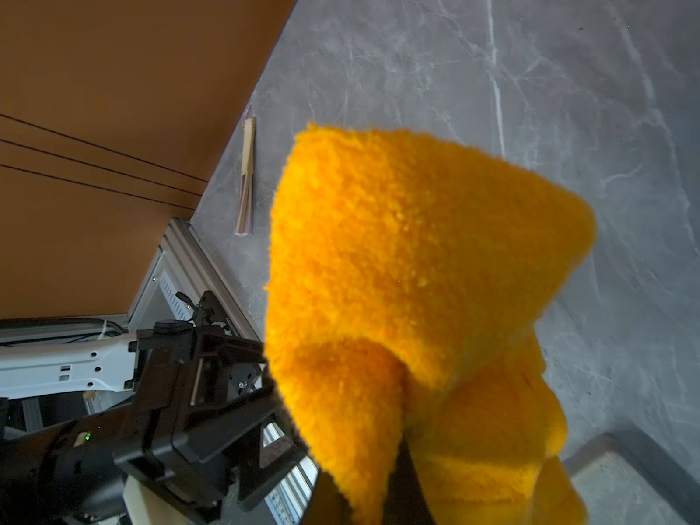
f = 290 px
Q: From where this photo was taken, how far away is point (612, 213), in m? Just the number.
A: 0.266
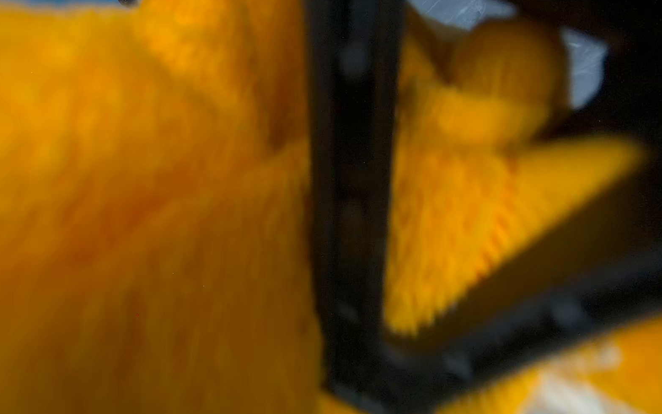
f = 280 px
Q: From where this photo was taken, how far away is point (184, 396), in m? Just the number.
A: 0.049
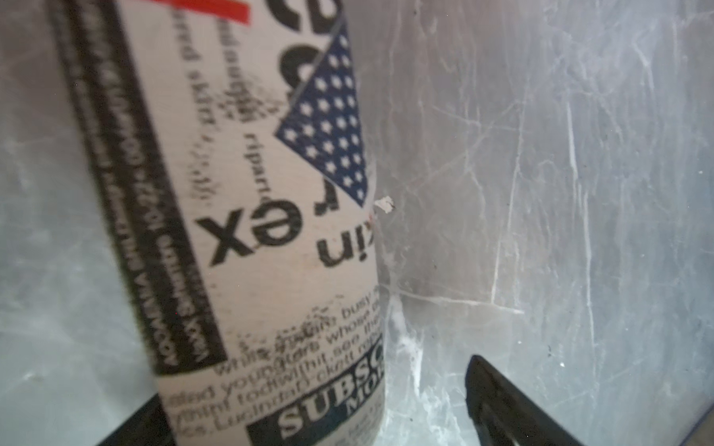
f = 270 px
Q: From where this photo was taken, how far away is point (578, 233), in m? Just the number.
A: 0.137
